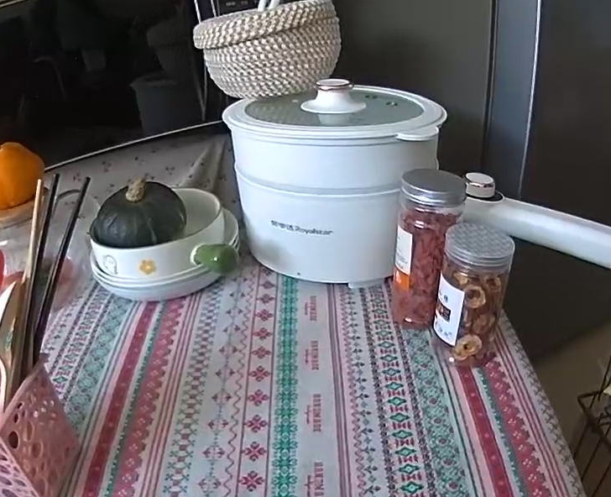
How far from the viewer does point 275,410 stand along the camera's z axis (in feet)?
1.322

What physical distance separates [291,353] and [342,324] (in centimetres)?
6.5

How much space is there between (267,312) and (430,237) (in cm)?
18.2

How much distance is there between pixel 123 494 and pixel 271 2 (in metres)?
0.558

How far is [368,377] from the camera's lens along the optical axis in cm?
43.2

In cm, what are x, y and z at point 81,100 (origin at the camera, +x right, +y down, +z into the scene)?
(-28.4, -21.2, 62.3)

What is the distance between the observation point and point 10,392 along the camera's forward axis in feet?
0.977

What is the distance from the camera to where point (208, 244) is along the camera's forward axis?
0.516 metres

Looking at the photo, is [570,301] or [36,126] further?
[570,301]

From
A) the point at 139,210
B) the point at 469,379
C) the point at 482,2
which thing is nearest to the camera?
the point at 469,379

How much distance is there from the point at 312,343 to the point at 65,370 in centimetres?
24.0

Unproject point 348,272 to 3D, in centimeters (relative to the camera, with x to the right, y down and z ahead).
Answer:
(4.4, 2.4, 53.5)

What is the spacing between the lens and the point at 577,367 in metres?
0.876

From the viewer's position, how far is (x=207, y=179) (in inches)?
31.09

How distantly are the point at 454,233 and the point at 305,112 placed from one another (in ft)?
0.700

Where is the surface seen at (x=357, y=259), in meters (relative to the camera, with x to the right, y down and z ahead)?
(0.053, 0.011, 0.525)

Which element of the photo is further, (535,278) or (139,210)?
(535,278)

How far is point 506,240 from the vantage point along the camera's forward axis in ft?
1.337

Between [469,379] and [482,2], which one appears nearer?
[469,379]

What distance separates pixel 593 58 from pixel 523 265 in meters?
0.329

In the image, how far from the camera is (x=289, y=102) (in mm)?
573

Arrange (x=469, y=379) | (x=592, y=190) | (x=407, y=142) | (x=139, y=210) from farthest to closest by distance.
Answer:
(x=592, y=190) > (x=139, y=210) > (x=407, y=142) > (x=469, y=379)

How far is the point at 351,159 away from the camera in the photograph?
0.469 meters
